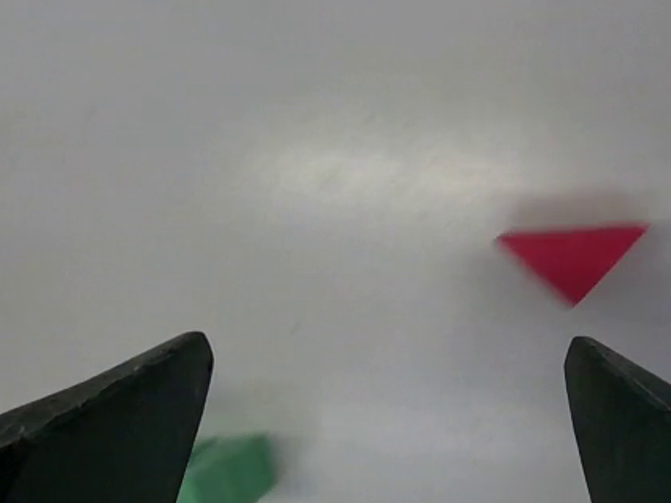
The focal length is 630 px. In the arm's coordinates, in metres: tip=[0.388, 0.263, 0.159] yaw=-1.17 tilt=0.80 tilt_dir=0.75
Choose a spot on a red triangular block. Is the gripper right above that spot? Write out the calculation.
Red triangular block: at (573, 256)
Going straight down, the gripper lands at: (502, 274)
Error right in the image ≈ 0.033 m
Error up in the image ≈ 0.012 m
Image right, in the arm's axes = (cos(yaw), sin(yaw)) = (cos(-1.17), sin(-1.17)) = (0.390, -0.921)
Image up, in the arm's axes = (-sin(yaw), cos(yaw)) = (0.921, 0.390)
Move = error right · image right + error up · image up = 0.033 · (0.390, -0.921) + 0.012 · (0.921, 0.390) = (0.024, -0.026) m
New position = tip + move = (0.388, 0.263) + (0.024, -0.026) = (0.412, 0.237) m
Distance to move = √(0.024² + (-0.026)²) = 0.035 m
Lined up (within 0.02 m)? 0.035 ≥ 0.02, so no
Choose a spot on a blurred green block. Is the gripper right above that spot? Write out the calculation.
Blurred green block: at (222, 486)
Going straight down, the gripper lands at: (502, 274)
Error right in the image ≈ -0.120 m
Error up in the image ≈ -0.100 m
Image right, in the arm's axes = (cos(yaw), sin(yaw)) = (cos(-1.17), sin(-1.17)) = (0.390, -0.921)
Image up, in the arm's axes = (-sin(yaw), cos(yaw)) = (0.921, 0.390)
Move = error right · image right + error up · image up = -0.120 · (0.390, -0.921) + (-0.100) · (0.921, 0.390) = (-0.139, 0.072) m
New position = tip + move = (0.388, 0.263) + (-0.139, 0.072) = (0.249, 0.335) m
Distance to move = √((-0.139)² + 0.072²) = 0.157 m
Lined up (within 0.02 m)? 0.157 ≥ 0.02, so no
